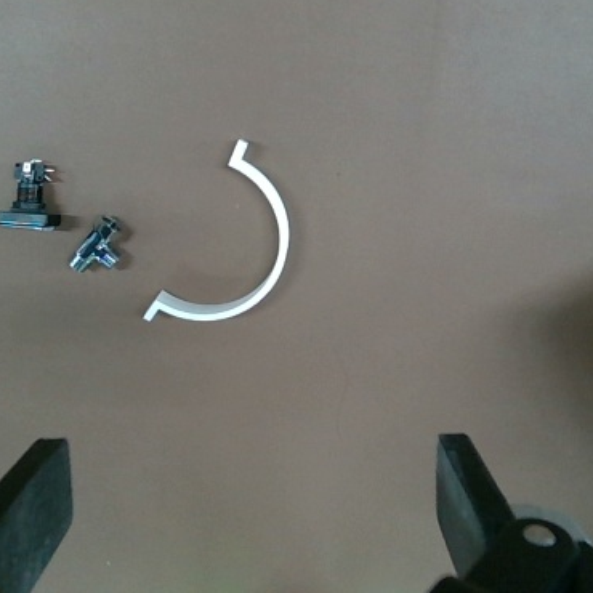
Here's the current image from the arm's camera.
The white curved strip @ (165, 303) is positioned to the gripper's left.
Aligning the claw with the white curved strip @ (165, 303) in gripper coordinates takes 11.6 cm to the left and 6.0 cm down.
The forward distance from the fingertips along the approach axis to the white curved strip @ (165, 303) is 42.6 cm.
